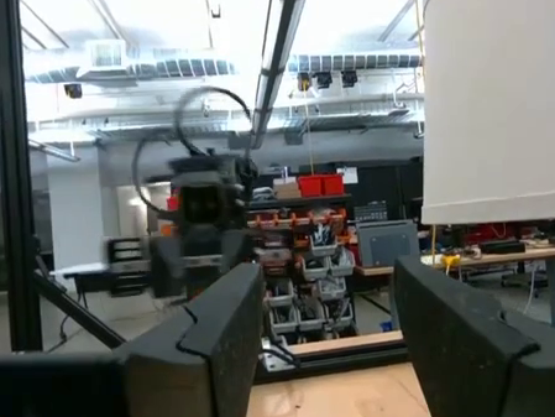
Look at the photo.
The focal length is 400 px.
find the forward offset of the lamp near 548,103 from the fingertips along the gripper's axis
15.0 centimetres
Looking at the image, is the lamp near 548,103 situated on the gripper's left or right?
Right
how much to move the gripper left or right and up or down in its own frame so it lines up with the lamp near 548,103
14.5 centimetres right, then 2.9 centimetres up
